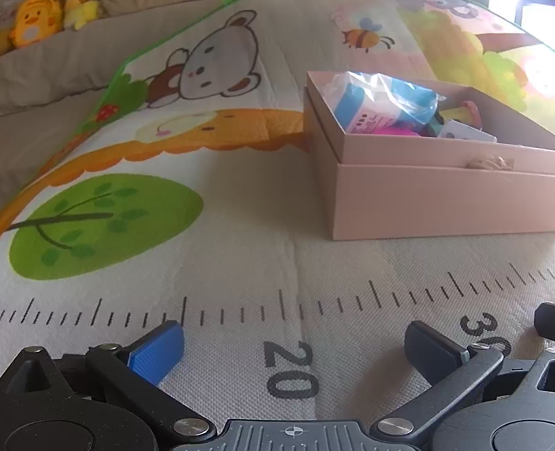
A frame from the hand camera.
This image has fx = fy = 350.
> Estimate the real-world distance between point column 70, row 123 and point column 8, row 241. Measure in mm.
635 mm
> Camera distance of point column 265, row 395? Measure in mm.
128 mm
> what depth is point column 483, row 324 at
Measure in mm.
150 mm
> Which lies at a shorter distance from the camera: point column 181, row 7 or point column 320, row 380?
point column 320, row 380
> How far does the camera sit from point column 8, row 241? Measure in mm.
216 mm
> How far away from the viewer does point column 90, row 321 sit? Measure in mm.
157 mm
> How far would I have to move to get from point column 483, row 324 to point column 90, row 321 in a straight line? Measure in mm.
204 mm
